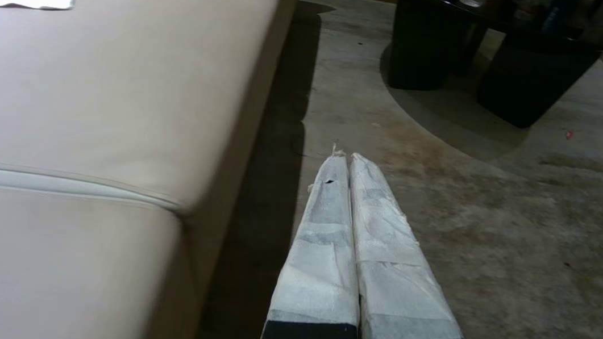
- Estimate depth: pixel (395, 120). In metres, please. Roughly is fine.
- about 1.31 m
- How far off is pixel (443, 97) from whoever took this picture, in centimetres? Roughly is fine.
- about 146 cm
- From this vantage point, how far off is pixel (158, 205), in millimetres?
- about 409 mm
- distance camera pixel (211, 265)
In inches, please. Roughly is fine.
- about 24 in
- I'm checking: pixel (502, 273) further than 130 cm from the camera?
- no
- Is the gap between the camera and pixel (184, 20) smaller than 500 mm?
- no
